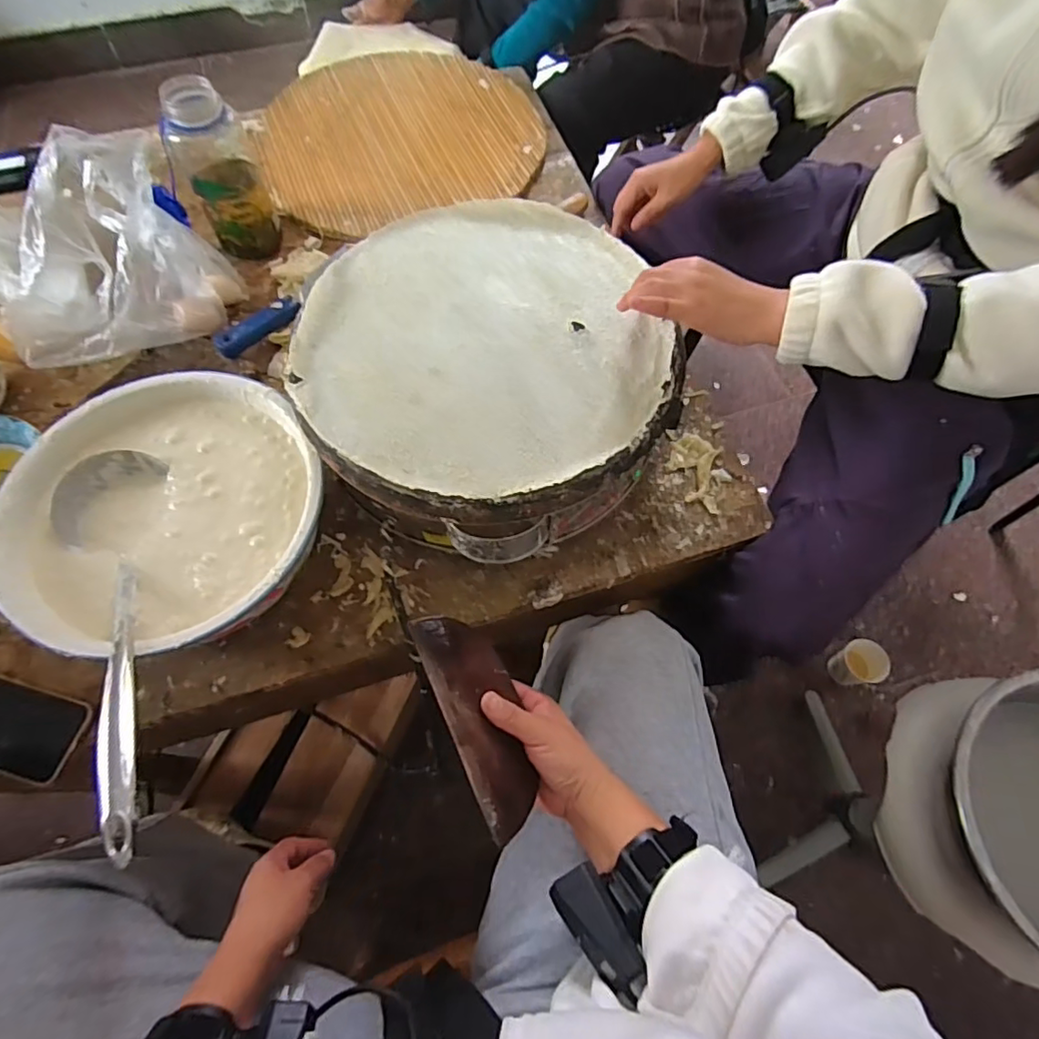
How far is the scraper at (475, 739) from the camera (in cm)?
46.5
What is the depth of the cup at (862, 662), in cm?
99.9
